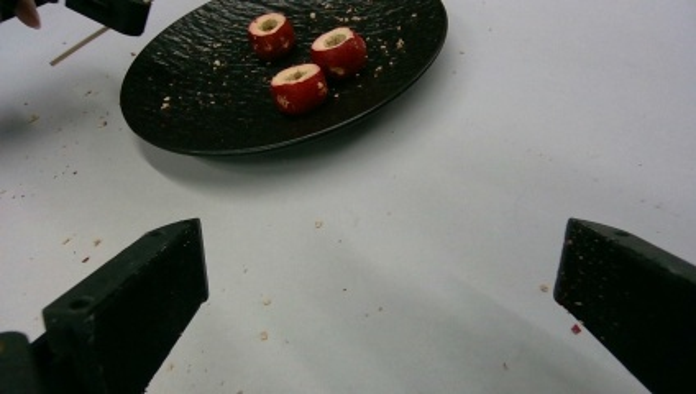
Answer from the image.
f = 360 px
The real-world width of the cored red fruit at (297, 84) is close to 0.03 m.
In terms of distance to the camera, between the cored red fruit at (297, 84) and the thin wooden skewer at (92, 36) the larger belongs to the thin wooden skewer.
